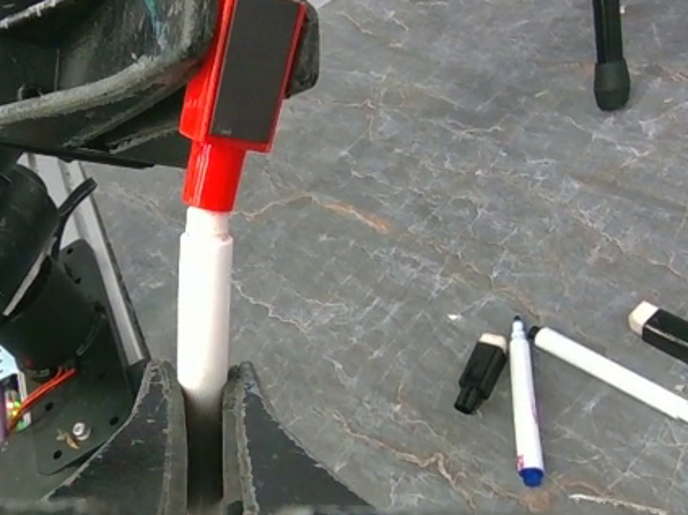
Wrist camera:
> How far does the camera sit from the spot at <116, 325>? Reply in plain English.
Roughly 453 mm from the viewpoint.
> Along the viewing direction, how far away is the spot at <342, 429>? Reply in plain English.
351 mm or so.
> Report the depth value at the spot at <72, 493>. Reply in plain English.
Somewhere near 73 mm.
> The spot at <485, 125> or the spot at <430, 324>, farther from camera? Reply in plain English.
My answer is the spot at <485, 125>.
